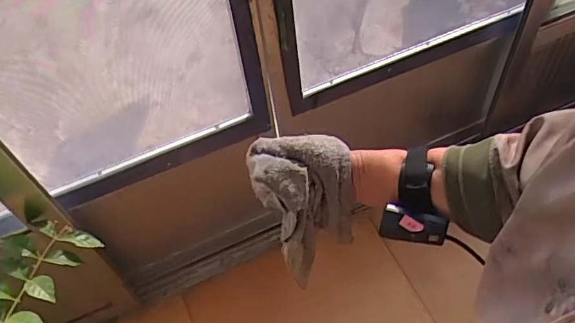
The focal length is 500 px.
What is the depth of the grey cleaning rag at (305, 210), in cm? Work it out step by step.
Opposite edges: (303, 135), (303, 287)
Actual span ~ 17.5 cm
Span in pixels = 287 - 135 = 152 px
Distance = focal length * actual span / span in pixels = 500 * 17.5 / 152 = 57.6 cm
